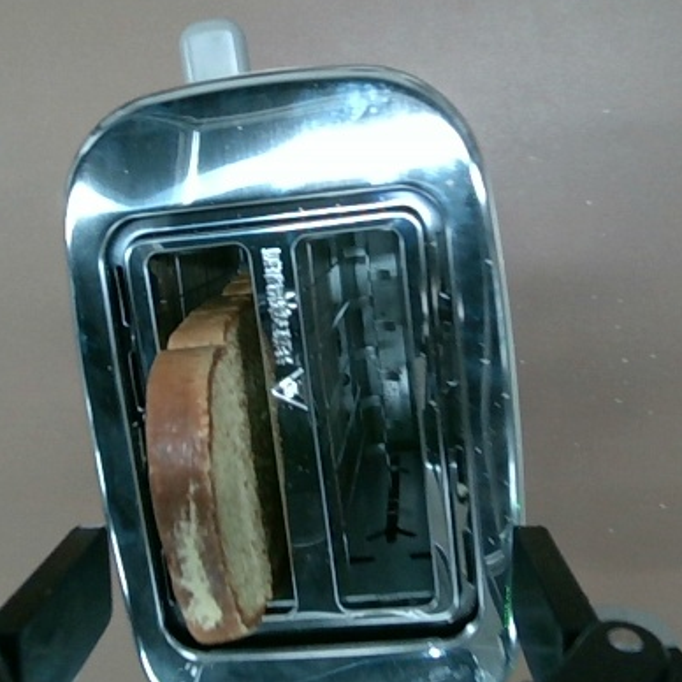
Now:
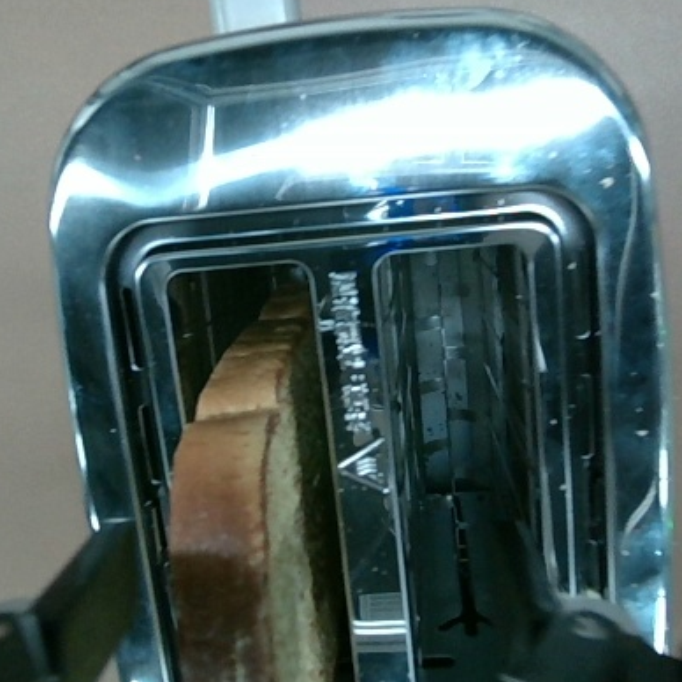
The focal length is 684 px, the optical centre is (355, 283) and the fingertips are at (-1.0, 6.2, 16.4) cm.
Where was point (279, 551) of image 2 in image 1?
[223, 439]
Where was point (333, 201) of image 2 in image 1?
[262, 199]
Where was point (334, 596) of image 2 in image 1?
[275, 503]
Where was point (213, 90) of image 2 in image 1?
[178, 123]
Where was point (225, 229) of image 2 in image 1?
[189, 221]
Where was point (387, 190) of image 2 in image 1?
[300, 191]
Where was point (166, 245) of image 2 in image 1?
[147, 233]
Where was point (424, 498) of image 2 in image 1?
[364, 448]
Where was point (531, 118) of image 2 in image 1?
[397, 139]
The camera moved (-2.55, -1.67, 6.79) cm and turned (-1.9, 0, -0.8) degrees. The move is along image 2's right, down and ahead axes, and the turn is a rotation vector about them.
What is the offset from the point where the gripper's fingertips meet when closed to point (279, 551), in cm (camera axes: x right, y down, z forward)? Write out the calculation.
Same point in image 1: (223, 439)
Lens distortion: small
With the camera's turn undone = (223, 439) rotated by (1.9, 0, 0.8) degrees = (222, 413)
Shift in y = 413 - 551 = -138 px
Pixels from centre = 413 - 283 = 130 px
Depth = (focal length * move down - pixels from centre * move ahead) / shift = (684 * (-1.67) - 130 * 6.79) / (-138) = (-1142.28 - 882.7) / (-138) = -2024.98 / (-138) = 14.7 cm
Right of the camera = (x - centre x) * depth / focal length = (279 - 355) * 14.7 / 684 = -1.6 cm
Down from the camera = (y - centre y) * depth / focal length = (551 - 283) * 14.7 / 684 = 5.8 cm
Offset = (right, down, depth) - fingertips = (-1.6, 5.8, 14.7) - (-1.0, 6.2, 16.4) = (-0.6, -0.4, -1.7) cm
Would closing now pinch that exact spot? yes
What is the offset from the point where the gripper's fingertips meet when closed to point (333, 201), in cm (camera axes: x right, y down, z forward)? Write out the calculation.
Same point in image 1: (262, 199)
Lens distortion: small
With the camera's turn undone = (262, 199) rotated by (1.9, 0, 0.8) degrees = (263, 175)
Shift in x = 263 - 333 = -70 px
Pixels from centre = 263 - 355 = -92 px
Depth = (focal length * move right - pixels from centre * move ahead) / shift = (684 * (-2.55) - (-92) * 6.79) / (-70) = (-1744.2 - (-624.68)) / (-70) = -1119.52 / (-70) = 16.0 cm
Right of the camera = (x - centre x) * depth / focal length = (333 - 355) * 16.0 / 684 = -0.5 cm
Down from the camera = (y - centre y) * depth / focal length = (201 - 283) * 16.0 / 684 = -1.9 cm
Offset = (right, down, depth) - fingertips = (-0.5, -1.9, 16.0) - (-1.0, 6.2, 16.4) = (0.5, -8.1, -0.4) cm
Would closing now pinch that exact spot? no
